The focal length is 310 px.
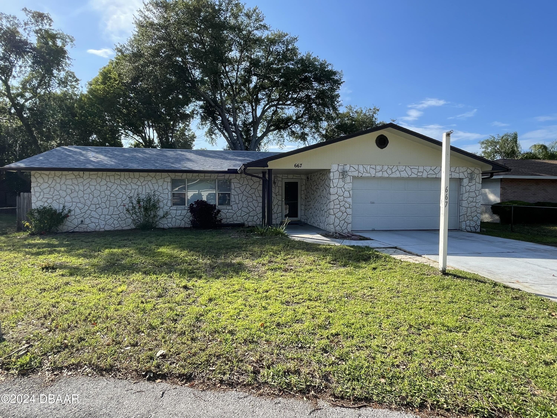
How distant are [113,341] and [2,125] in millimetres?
27755

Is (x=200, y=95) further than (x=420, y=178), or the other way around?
(x=200, y=95)

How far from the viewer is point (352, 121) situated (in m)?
28.3

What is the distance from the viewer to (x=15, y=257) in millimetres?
7141

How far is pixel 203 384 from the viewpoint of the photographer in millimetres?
2664

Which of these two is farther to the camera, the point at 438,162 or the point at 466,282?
the point at 438,162

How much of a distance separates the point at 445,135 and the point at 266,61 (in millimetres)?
22739

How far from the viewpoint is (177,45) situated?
2203cm

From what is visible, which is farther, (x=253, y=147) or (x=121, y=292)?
(x=253, y=147)

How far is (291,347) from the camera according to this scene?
10.4 ft

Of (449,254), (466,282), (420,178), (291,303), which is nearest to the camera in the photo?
(291,303)

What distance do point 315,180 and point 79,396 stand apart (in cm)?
1127

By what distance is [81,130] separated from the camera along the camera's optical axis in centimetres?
2295

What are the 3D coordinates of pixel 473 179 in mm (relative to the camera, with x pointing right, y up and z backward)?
(7624, 1159, -12000)

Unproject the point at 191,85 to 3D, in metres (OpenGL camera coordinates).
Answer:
(-6.66, 9.42, -23.50)

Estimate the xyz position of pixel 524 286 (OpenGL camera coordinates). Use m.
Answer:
(4.10, -1.29, -5.11)

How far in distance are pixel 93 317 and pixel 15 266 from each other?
12.9 feet

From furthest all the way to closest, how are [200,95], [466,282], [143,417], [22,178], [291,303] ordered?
1. [200,95]
2. [22,178]
3. [466,282]
4. [291,303]
5. [143,417]

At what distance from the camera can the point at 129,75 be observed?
22.4 m

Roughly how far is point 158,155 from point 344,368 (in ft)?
44.7

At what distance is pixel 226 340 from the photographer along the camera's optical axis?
3.31 metres

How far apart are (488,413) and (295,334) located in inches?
70.7

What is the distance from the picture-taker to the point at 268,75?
1006 inches
